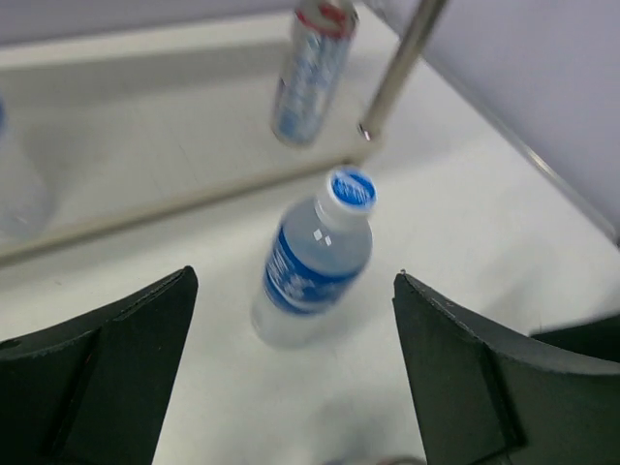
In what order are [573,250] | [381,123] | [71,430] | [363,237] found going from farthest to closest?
[573,250] > [381,123] > [363,237] > [71,430]

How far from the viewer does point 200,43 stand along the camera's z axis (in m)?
0.56

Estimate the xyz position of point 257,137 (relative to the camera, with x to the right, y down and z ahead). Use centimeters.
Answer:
(-5.4, -10.3, 39.9)

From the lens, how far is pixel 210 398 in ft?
1.06

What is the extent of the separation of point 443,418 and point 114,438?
0.08 m

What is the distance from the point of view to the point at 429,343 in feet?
0.35

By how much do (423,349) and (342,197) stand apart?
103 mm

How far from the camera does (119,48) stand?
1.672 feet

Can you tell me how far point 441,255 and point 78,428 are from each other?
0.44 meters

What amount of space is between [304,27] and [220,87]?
15.1cm

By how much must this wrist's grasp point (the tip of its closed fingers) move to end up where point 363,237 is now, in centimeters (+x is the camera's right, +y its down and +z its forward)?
(3.9, -1.6, 8.1)

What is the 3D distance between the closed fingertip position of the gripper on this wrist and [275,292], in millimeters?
118

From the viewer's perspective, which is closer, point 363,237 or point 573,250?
point 363,237

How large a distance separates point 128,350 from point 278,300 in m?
0.18

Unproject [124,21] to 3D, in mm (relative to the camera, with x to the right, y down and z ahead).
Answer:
(-256, -296, 521)

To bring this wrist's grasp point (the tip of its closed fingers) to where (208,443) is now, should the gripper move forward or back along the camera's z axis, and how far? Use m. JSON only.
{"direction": "forward", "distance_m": 0.156}

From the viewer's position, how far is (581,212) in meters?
0.57

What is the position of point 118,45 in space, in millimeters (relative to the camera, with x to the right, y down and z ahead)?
(-260, -260, 513)

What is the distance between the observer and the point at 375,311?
0.40m

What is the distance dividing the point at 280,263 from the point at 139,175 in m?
0.18

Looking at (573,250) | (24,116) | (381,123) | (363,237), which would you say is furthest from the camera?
(573,250)

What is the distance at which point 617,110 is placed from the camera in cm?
55.2

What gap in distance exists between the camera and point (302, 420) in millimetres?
330

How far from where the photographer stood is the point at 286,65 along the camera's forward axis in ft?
1.14

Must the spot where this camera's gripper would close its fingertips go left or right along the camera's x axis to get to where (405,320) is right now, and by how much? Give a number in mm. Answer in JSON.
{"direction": "right", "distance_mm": 40}

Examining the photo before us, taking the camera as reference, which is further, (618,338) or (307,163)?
(307,163)
